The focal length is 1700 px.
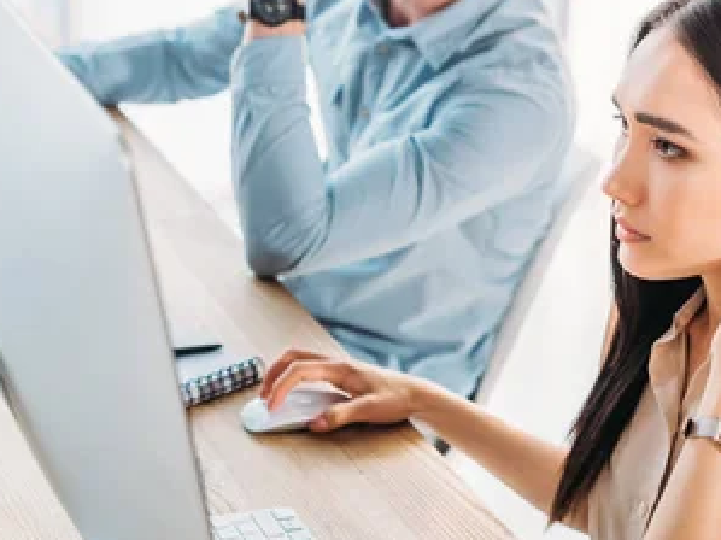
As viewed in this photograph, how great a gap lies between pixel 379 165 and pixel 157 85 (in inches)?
19.9

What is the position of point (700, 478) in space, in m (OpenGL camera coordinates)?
(0.26, -0.16, -1.28)

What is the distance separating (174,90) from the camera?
2.43 m

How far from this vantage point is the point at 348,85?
2317mm

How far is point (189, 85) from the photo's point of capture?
7.97 feet

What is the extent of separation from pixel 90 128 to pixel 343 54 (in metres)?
1.52

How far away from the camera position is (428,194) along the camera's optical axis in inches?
80.4

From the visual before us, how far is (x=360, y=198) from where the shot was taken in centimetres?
203

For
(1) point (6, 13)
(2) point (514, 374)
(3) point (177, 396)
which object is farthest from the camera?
(2) point (514, 374)

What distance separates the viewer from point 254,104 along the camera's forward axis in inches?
80.5

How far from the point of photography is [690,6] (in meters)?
1.37

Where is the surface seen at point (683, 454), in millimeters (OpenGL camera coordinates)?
(248, -142, -1299)

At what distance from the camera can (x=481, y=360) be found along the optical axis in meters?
2.23

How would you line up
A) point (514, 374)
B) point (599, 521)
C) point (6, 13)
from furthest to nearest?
1. point (514, 374)
2. point (599, 521)
3. point (6, 13)

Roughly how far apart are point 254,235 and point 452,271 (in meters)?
0.32

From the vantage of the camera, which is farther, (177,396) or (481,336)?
(481,336)

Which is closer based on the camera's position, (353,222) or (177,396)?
(177,396)

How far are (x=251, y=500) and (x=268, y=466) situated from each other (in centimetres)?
7

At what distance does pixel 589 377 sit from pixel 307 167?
4.87 ft

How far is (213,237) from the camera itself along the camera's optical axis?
2.12 metres

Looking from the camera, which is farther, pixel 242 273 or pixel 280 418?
pixel 242 273

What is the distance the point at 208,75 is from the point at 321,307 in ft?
1.41

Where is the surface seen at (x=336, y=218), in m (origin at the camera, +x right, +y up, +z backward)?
(-0.03, 0.06, -2.02)
